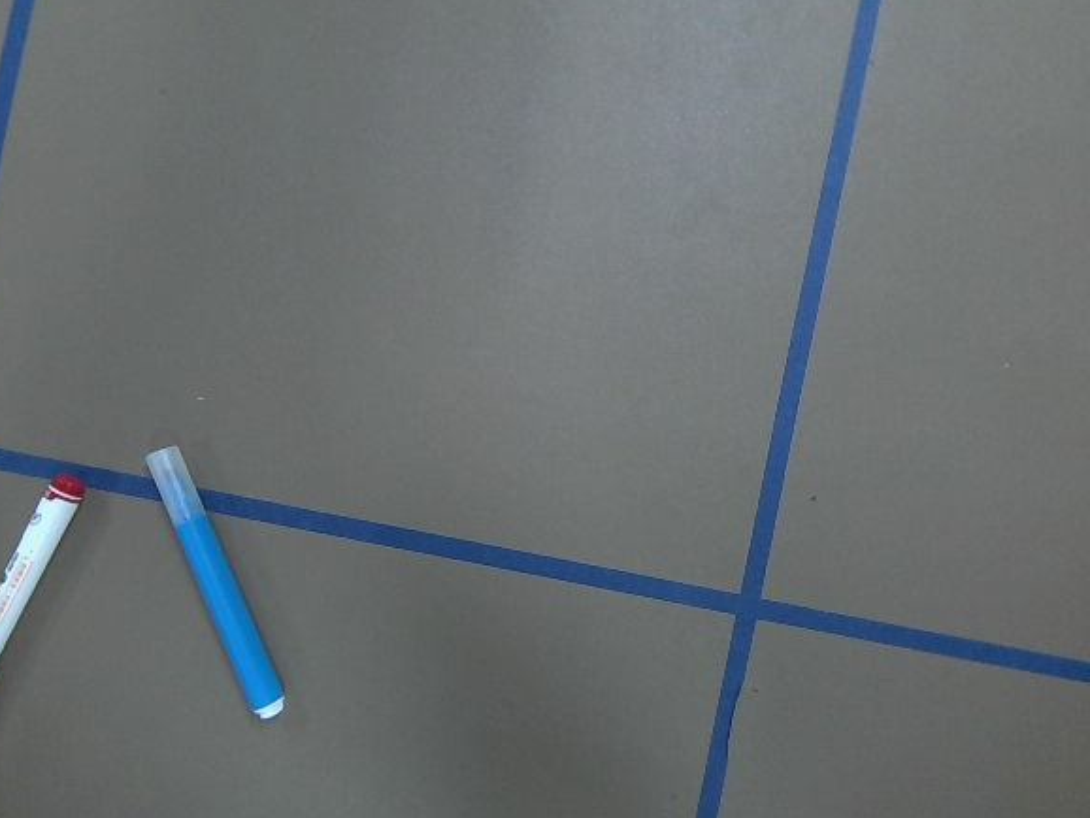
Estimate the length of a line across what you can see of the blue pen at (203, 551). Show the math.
Physical size ≈ 13.3 cm
Edge pixels: (160, 451), (274, 716)
Size in pixels = √((274 − 160)² + (716 − 451)²) = 288 px
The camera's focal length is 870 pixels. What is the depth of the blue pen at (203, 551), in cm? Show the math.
Depth = focal length × physical size / size in pixels = 870 × 13.3 / 288 = 40.2 cm
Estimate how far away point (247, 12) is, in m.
0.420
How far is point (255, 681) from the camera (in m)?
0.399
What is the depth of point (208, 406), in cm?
41.5
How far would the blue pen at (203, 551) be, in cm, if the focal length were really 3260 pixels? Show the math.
Depth = focal length × physical size / size in pixels = 3260 × 13.3 / 288 = 150.5 cm
